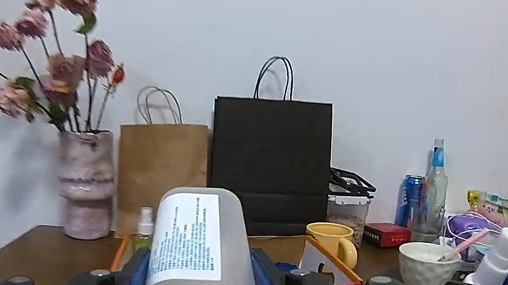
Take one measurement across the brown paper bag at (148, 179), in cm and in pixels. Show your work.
Physical span: about 20.8 cm
Edge pixels: (117, 178), (206, 182)
Span in the image = sqrt((206 - 117)^2 + (182 - 178)^2) = 89 px
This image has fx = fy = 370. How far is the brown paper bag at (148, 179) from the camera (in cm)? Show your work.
Distance from the camera = focal length * physical span / span in the image = 370 * 20.8 / 89 = 86.5 cm
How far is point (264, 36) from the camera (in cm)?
85.3
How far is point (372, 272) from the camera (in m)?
0.652
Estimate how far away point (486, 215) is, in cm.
79.9
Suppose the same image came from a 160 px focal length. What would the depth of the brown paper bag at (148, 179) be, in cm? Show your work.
Distance from the camera = focal length * physical span / span in the image = 160 * 20.8 / 89 = 37.4 cm
